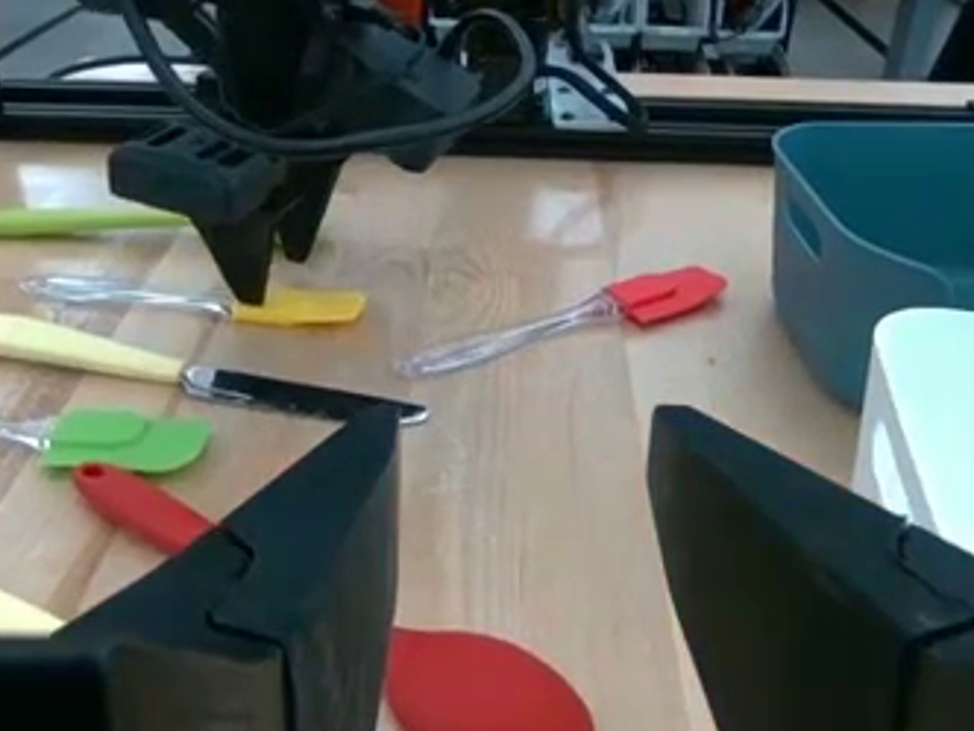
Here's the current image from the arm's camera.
If a push sent the yellow spatula at 297,306 sliding toward the green spatula at 89,435, which direction would it head from the camera's viewpoint, right or left?
a) right
b) left
b
Going sideways from the right border of the picture to the yellow spatula at 297,306, would the path cross the green spatula at 89,435's horizontal position?
a) yes
b) no
b
